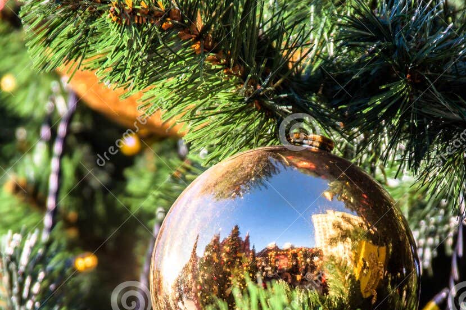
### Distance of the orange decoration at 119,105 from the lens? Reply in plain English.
Its depth is about 56.4 cm.

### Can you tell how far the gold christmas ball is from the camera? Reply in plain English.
Looks like 37.2 cm.

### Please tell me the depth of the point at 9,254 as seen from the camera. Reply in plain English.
Approximately 51.6 cm.

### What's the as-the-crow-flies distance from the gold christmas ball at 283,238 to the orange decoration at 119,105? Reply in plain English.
roughly 21.9 cm

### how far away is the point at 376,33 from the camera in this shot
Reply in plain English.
It's about 38.5 cm away.

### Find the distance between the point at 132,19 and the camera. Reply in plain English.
Maybe 37.3 cm.

